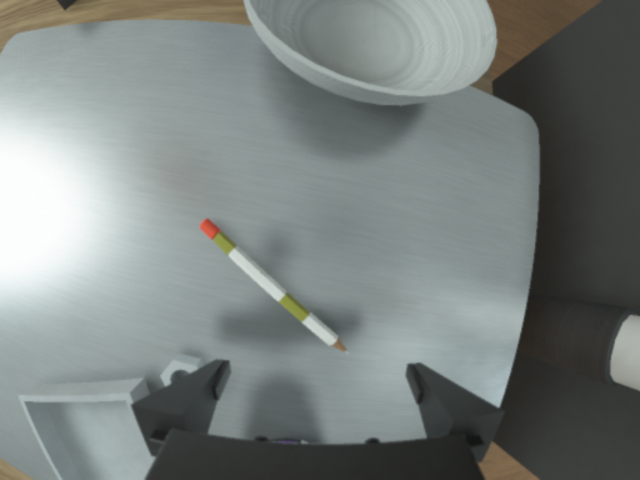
The distance between the lens and pixel (50, 158) is 17 centimetres.
The distance from the camera to the bowl located at (380, 45) is 20 centimetres.
The scene depth at the pencil located at (270, 285) is 18 centimetres.
The distance from the camera to pixel (195, 159) is 18 centimetres.
The estimated depth of pixel (539, 255) from the camera is 53 centimetres.
